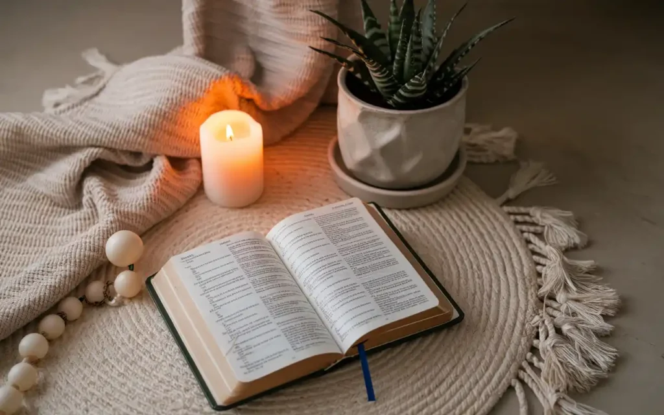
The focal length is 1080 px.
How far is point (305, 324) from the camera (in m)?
1.013
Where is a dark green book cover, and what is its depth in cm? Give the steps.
Pixel: (318, 373)
Endpoints: (185, 357), (450, 299)
Span in pixels = sqrt((450 - 185)^2 + (357 - 299)^2) = 271 px
True span: about 25.9 cm
Distance from the camera = focal length * true span / span in pixels = 1080 * 25.9 / 271 = 103.2 cm
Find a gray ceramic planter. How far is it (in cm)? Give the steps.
Pixel: (397, 139)
Endpoints: (339, 137), (460, 141)
Span in pixels = sqrt((460 - 339)^2 + (141 - 137)^2) = 121 px
True span: about 13.0 cm
Distance from the camera = focal length * true span / span in pixels = 1080 * 13.0 / 121 = 116.0 cm
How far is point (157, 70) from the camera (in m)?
1.233
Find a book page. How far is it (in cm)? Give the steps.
Pixel: (349, 270)
Endpoints: (288, 217), (406, 316)
Span in pixels = sqrt((406 - 288)^2 + (316 - 217)^2) = 154 px
True span: about 15.3 cm
Distance from the camera = focal length * true span / span in pixels = 1080 * 15.3 / 154 = 107.3 cm
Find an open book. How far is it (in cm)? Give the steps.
Pixel: (296, 299)
Endpoints: (168, 326), (426, 270)
Span in pixels = sqrt((426 - 168)^2 + (326 - 270)^2) = 264 px
True span: about 25.4 cm
Distance from the camera = focal length * true span / span in pixels = 1080 * 25.4 / 264 = 103.9 cm
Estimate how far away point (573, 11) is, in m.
1.561
